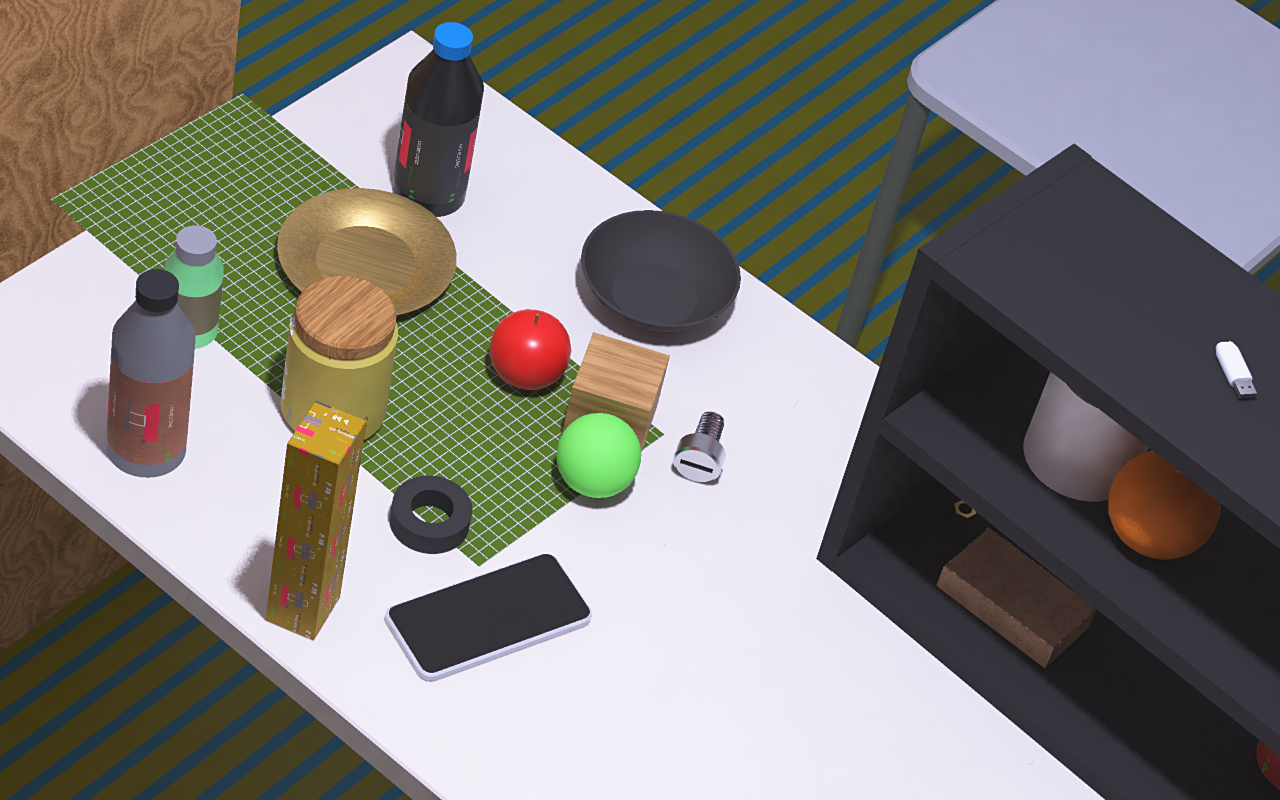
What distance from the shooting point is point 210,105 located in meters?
2.851

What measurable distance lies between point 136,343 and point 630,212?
485 millimetres

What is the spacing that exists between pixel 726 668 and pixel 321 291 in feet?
1.337

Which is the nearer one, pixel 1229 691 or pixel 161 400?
pixel 1229 691

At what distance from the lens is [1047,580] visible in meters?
2.265

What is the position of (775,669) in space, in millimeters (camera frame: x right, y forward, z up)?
(99, 2219, -197)

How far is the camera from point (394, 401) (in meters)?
2.332

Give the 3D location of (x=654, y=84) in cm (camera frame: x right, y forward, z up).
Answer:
(1.9, 392.8, 40.9)

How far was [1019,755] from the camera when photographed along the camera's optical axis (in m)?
2.203

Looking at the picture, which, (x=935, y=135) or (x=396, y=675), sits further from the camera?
(x=935, y=135)

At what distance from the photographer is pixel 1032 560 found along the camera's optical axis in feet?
7.467

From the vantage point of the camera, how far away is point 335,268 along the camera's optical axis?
7.907 feet

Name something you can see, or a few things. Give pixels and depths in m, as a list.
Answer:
- nut [960, 515]: 2.317 m
- plate [369, 245]: 2.433 m

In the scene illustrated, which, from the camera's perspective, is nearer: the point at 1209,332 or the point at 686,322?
the point at 1209,332

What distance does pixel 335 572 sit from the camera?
7.043ft

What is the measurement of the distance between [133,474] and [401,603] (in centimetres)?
22.7

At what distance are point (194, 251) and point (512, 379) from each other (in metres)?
0.262

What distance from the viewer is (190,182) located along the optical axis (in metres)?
2.453
